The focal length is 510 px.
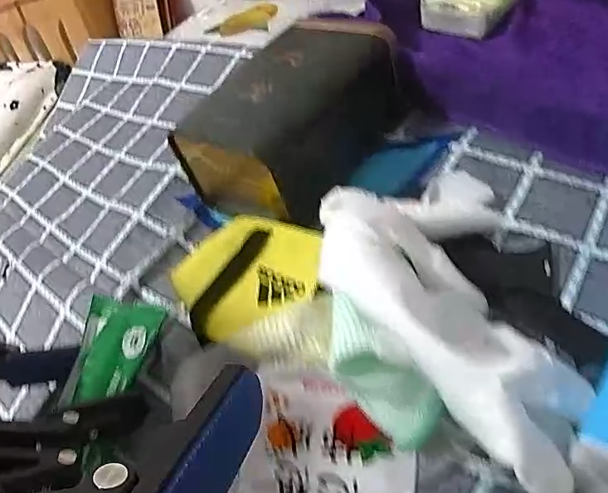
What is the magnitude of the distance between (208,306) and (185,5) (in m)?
0.803

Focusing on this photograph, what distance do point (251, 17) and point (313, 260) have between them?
1.176ft

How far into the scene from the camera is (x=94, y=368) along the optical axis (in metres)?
0.239

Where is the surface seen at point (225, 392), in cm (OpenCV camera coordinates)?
(-1.7, 2.9, 10.1)

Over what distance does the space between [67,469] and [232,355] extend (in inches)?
3.23

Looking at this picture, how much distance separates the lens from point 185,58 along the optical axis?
42.4 cm

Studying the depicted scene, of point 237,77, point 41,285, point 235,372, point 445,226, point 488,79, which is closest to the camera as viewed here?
point 235,372

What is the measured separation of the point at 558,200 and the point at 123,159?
31.1 centimetres

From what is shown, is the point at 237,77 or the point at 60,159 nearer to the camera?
the point at 237,77

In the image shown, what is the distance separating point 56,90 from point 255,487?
1.238 metres

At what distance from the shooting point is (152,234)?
305mm

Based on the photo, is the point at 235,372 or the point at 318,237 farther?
the point at 318,237

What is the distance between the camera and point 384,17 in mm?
342

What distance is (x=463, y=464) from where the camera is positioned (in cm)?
16.9

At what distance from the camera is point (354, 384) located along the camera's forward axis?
154 millimetres

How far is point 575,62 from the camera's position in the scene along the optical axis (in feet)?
0.973

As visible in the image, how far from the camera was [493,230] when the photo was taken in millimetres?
232

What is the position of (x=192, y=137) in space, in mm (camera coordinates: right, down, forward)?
(-59, -54, 255)

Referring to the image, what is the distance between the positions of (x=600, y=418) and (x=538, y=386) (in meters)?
0.023

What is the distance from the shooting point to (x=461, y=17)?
13.34 inches

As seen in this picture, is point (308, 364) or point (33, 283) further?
point (33, 283)

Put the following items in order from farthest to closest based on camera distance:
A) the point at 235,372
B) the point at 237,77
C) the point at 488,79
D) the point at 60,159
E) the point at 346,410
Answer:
1. the point at 60,159
2. the point at 237,77
3. the point at 488,79
4. the point at 346,410
5. the point at 235,372

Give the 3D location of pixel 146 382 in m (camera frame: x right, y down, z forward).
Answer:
(-0.081, 0.066, 0.241)
